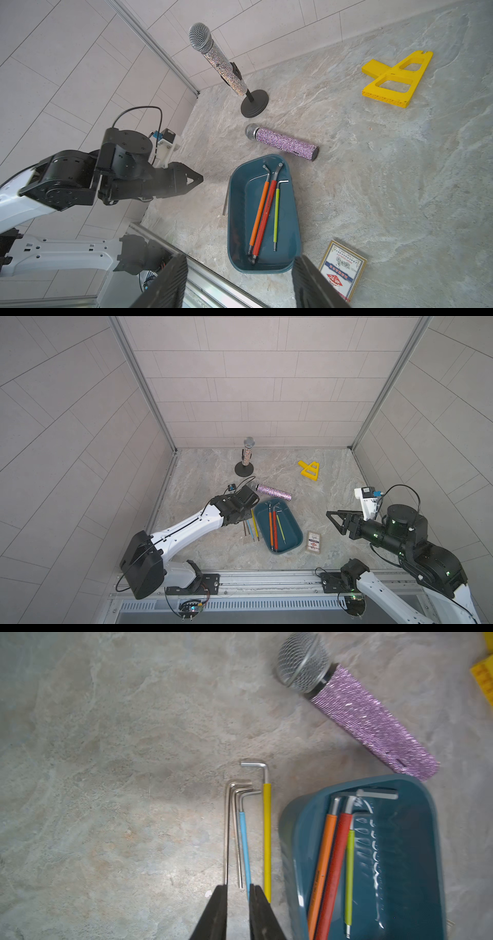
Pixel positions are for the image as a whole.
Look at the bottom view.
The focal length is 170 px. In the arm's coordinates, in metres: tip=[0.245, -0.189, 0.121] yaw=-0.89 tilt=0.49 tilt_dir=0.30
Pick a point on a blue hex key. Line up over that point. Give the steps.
Blue hex key: at (245, 845)
Going straight down, the gripper lands at: (223, 832)
Offset right in the picture ~ 0.025 m
Offset up in the picture ~ -0.015 m
Picture right, in the arm's axes = (cos(yaw), sin(yaw)) = (cos(-0.89), sin(-0.89)) = (0.629, -0.777)
Picture up, in the arm's axes = (-sin(yaw), cos(yaw)) = (0.777, 0.629)
Move = offset right * picture right + offset up * picture up = 0.025 * (0.629, -0.777) + (-0.015) * (0.777, 0.629) = (0.004, -0.029) m
New position = tip + move = (0.245, -0.189) + (0.004, -0.029) = (0.249, -0.218) m
Length of the move = sqrt(0.004**2 + (-0.029)**2) = 0.029 m
Lined up to begin with (within 0.02 m)? 0.029 >= 0.02, so no
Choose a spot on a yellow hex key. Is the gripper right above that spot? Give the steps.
Yellow hex key: at (267, 842)
Going straight down, the gripper lands at: (223, 832)
Offset right in the picture ~ 0.052 m
Offset up in the picture ~ -0.012 m
Picture right, in the arm's axes = (cos(yaw), sin(yaw)) = (cos(-0.89), sin(-0.89)) = (0.629, -0.777)
Picture up, in the arm's axes = (-sin(yaw), cos(yaw)) = (0.777, 0.629)
Move = offset right * picture right + offset up * picture up = 0.052 * (0.629, -0.777) + (-0.012) * (0.777, 0.629) = (0.023, -0.048) m
New position = tip + move = (0.245, -0.189) + (0.023, -0.048) = (0.268, -0.237) m
Length of the move = sqrt(0.023**2 + (-0.048)**2) = 0.053 m
Lined up (within 0.02 m)? 0.053 >= 0.02, so no
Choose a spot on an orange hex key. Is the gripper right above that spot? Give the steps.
Orange hex key: at (322, 860)
Going straight down, the gripper lands at: (223, 832)
Offset right in the picture ~ 0.126 m
Offset up in the picture ~ -0.039 m
Picture right, in the arm's axes = (cos(yaw), sin(yaw)) = (cos(-0.89), sin(-0.89)) = (0.629, -0.777)
Picture up, in the arm's axes = (-sin(yaw), cos(yaw)) = (0.777, 0.629)
Move = offset right * picture right + offset up * picture up = 0.126 * (0.629, -0.777) + (-0.039) * (0.777, 0.629) = (0.049, -0.122) m
New position = tip + move = (0.245, -0.189) + (0.049, -0.122) = (0.294, -0.311) m
Length of the move = sqrt(0.049**2 + (-0.122)**2) = 0.131 m
Lined up (within 0.02 m)? 0.131 >= 0.02, so no
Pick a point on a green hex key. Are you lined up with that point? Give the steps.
Green hex key: at (349, 871)
Going straight down, the gripper lands at: (223, 832)
Offset right in the picture ~ 0.169 m
Offset up in the picture ~ -0.057 m
Picture right, in the arm's axes = (cos(yaw), sin(yaw)) = (cos(-0.89), sin(-0.89)) = (0.629, -0.777)
Picture up, in the arm's axes = (-sin(yaw), cos(yaw)) = (0.777, 0.629)
Move = offset right * picture right + offset up * picture up = 0.169 * (0.629, -0.777) + (-0.057) * (0.777, 0.629) = (0.062, -0.167) m
New position = tip + move = (0.245, -0.189) + (0.062, -0.167) = (0.307, -0.356) m
Length of the move = sqrt(0.062**2 + (-0.167)**2) = 0.178 m
Lined up (within 0.02 m)? 0.178 >= 0.02, so no
